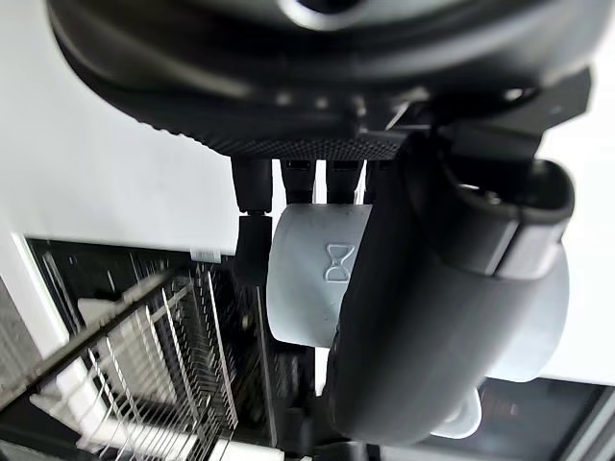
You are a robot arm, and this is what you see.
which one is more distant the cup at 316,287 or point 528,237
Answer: the cup at 316,287
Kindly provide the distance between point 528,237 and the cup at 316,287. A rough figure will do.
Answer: about 3 inches
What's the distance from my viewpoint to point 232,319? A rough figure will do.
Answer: about 22 inches
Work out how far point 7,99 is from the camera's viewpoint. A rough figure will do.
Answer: about 17 inches
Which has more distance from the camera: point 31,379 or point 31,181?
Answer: point 31,181
